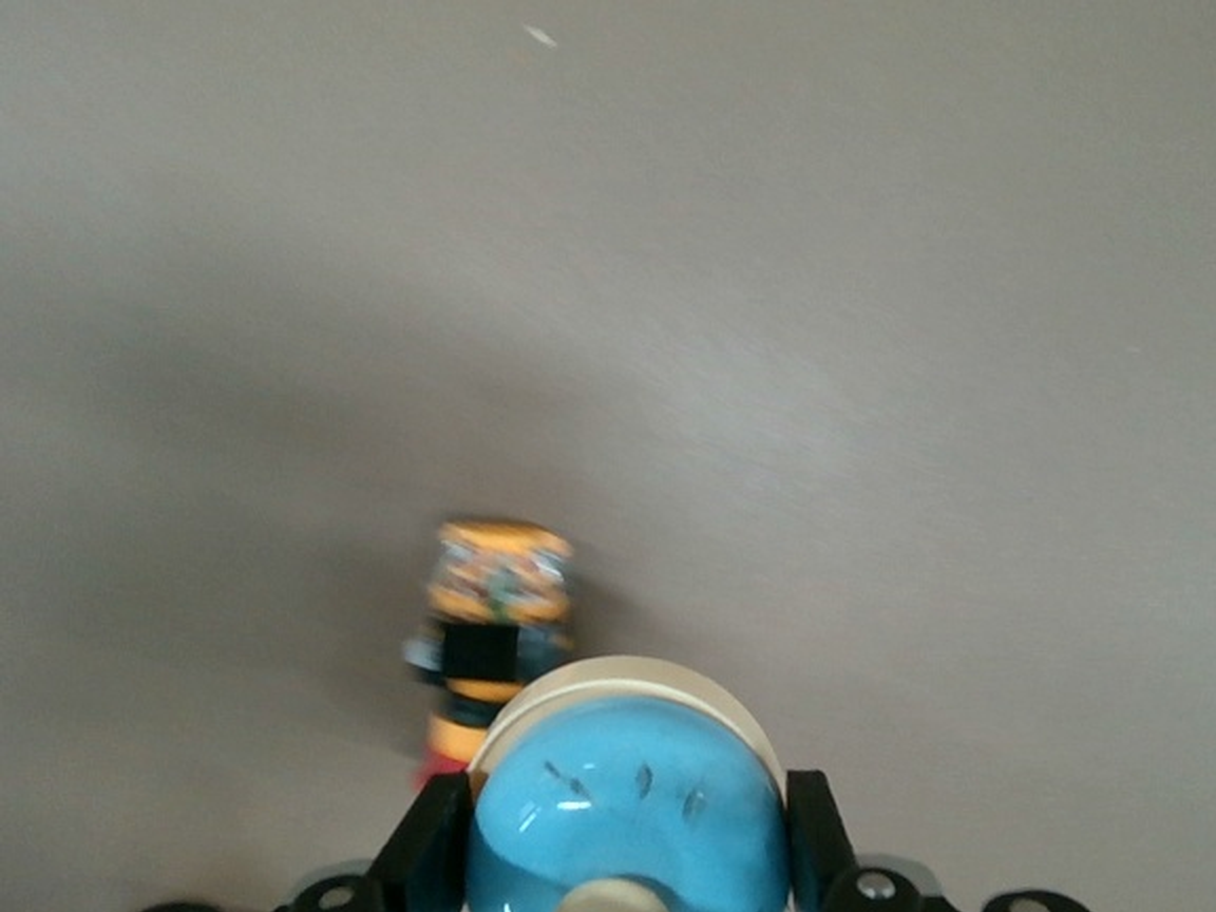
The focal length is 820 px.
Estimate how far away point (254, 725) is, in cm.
23.7
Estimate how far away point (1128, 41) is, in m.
0.241
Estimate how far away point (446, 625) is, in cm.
21.3
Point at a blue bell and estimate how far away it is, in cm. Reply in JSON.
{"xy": [625, 849], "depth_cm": 12.7}
